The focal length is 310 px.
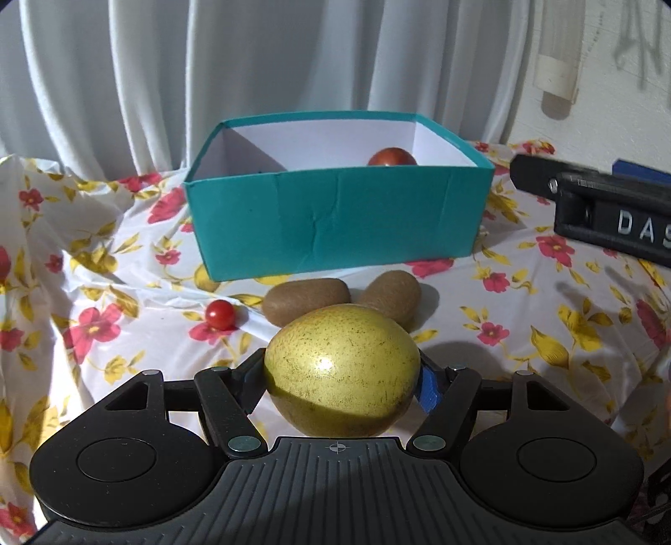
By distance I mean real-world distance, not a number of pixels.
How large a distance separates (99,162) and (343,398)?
60.3cm

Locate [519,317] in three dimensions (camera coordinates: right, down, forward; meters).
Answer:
(0.180, 0.040, 0.268)

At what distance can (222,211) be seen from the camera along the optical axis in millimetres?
246

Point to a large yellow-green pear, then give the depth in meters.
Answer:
(342, 361), 0.103 meters

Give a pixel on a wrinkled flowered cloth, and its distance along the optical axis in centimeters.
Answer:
(524,319), 26.7 centimeters

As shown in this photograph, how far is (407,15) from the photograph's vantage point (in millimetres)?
414

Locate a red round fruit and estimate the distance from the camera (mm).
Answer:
[392,157], 373 mm

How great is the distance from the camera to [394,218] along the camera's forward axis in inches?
11.06

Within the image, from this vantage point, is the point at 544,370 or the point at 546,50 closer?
the point at 544,370

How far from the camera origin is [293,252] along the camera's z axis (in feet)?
0.95

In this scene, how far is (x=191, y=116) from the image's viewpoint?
1.394 ft

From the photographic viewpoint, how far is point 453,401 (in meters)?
0.08

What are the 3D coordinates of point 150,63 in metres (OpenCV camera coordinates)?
(-0.286, -0.331, 0.337)

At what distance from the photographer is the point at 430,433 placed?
0.06m

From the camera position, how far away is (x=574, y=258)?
0.34m

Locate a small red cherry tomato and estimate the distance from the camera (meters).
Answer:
[219, 313], 0.246 meters

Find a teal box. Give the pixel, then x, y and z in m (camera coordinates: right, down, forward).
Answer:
[336,222], at (0.000, -0.047, 0.273)

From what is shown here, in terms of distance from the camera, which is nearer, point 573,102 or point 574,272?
point 574,272

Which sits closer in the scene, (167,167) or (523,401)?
(523,401)

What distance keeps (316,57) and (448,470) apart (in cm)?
58.8

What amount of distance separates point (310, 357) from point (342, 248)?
198 millimetres

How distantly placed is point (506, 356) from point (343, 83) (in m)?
0.52
